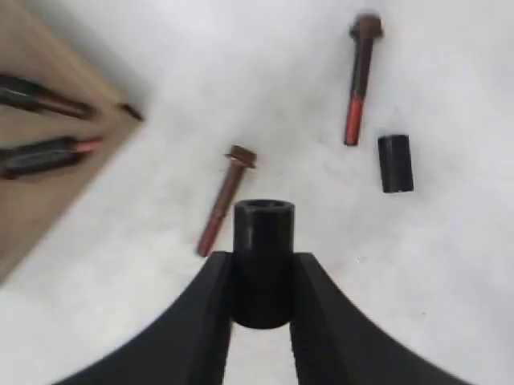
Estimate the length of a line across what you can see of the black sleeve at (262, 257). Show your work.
Real size ≈ 3.6 cm
Edge pixels: (261, 328), (263, 200)
Size in the image = √((263 - 261)² + (328 - 200)²) = 128 px
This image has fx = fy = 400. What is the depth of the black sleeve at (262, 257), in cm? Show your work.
Distance = focal length × real size / size in the image = 400 × 3.6 / 128 = 11.2 cm
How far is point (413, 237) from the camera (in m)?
0.243
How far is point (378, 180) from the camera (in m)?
0.242
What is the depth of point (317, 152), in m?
0.242
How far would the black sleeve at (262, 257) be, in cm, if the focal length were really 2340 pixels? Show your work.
Distance = focal length × real size / size in the image = 2340 × 3.6 / 128 = 65.8 cm
